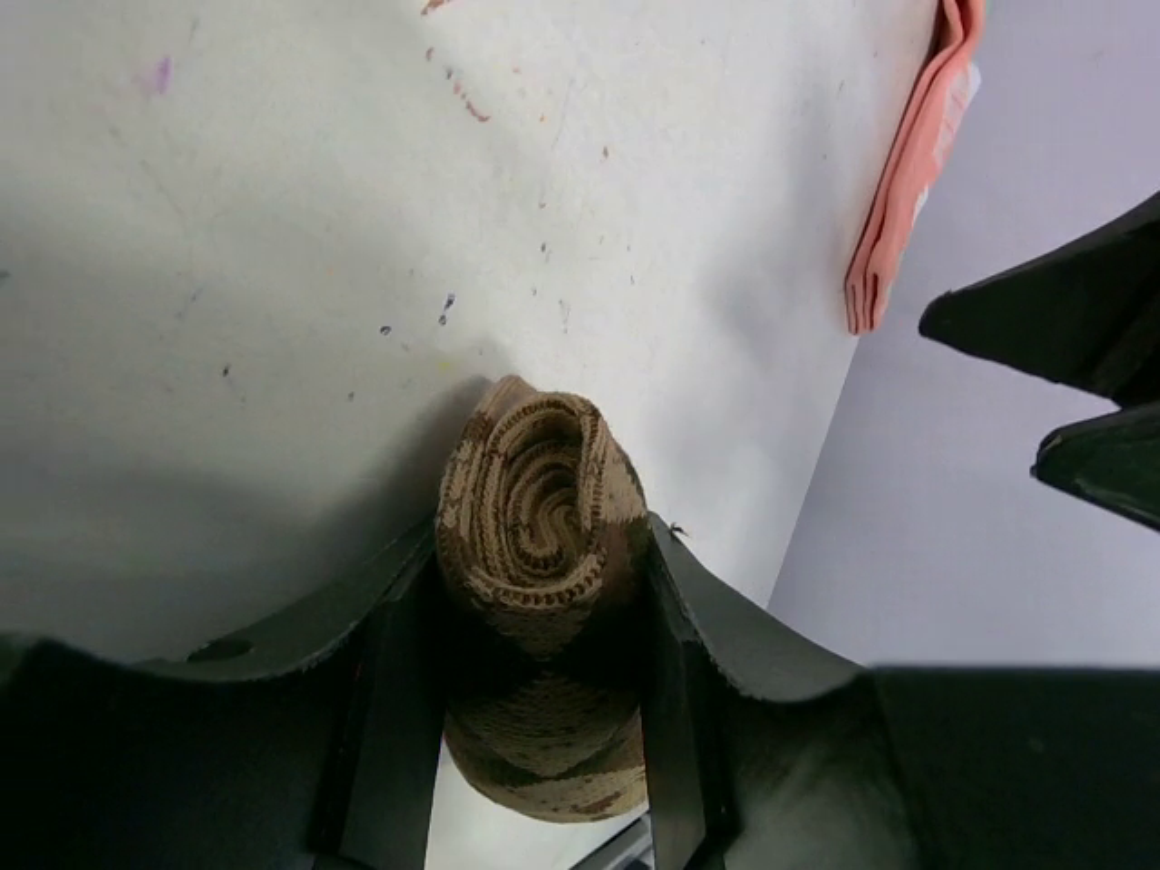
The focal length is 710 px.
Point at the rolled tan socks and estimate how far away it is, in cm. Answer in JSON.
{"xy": [541, 517], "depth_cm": 12.8}
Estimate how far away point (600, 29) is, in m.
0.155
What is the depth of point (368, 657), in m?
0.078
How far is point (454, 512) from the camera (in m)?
0.120
